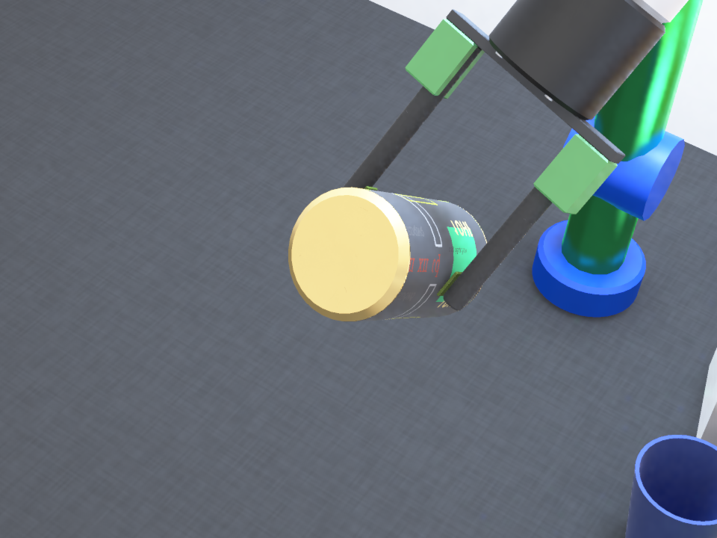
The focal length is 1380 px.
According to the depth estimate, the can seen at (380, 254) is 667 mm from the camera.
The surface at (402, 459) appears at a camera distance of 1041 mm.
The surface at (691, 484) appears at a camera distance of 1000 mm.
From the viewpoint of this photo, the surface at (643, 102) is 1021 mm away.
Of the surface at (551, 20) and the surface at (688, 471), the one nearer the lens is the surface at (551, 20).
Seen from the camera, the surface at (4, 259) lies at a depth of 1150 mm.
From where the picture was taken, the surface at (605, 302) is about 1152 mm away.
